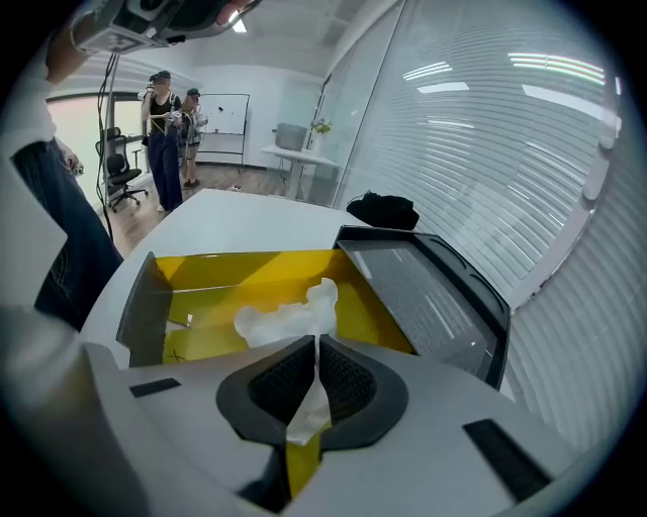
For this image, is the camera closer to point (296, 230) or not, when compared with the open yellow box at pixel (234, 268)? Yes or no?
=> no
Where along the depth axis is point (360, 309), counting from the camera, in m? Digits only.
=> 0.175
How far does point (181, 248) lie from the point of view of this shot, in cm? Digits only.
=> 16.6
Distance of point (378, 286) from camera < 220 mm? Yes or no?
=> yes
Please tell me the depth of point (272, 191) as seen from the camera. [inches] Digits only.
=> 94.5
